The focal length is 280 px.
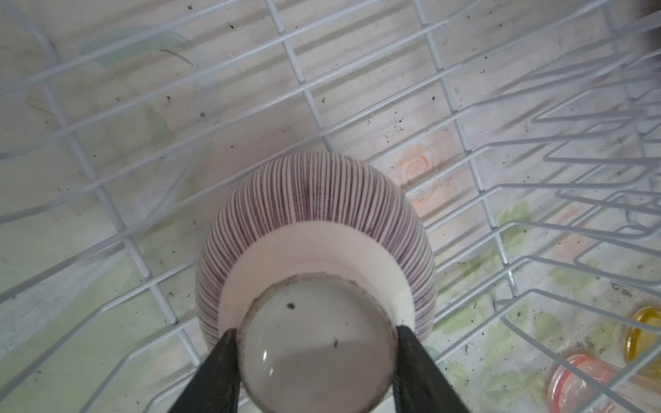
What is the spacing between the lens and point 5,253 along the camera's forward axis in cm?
14.0

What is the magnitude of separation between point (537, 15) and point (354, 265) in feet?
0.797

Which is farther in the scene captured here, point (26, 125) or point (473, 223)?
point (473, 223)

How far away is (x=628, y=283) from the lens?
270mm

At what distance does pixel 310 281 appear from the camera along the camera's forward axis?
0.284ft

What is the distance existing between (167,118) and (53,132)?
0.055 metres

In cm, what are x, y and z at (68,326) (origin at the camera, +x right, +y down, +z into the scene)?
(-14.2, 6.1, 15.2)

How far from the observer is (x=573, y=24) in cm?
22.3

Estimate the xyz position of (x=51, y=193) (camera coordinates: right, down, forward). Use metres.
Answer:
(-0.146, -0.006, 0.142)

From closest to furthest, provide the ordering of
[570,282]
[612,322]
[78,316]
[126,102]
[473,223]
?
[126,102] → [78,316] → [473,223] → [570,282] → [612,322]

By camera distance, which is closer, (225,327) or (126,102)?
(225,327)

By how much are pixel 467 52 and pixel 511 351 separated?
0.716ft

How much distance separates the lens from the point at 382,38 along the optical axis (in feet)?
0.598

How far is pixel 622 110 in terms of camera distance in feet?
0.811

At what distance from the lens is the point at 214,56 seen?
0.155 meters

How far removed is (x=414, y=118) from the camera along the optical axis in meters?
0.194

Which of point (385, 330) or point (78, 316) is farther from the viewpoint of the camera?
point (78, 316)

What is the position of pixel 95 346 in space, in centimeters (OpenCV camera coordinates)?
(-13.0, 7.2, 15.7)

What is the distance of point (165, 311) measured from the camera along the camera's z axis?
0.162 metres

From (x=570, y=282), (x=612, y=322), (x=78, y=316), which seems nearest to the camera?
(x=78, y=316)

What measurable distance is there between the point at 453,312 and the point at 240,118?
0.644 ft

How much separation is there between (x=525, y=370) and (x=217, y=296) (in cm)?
26.2
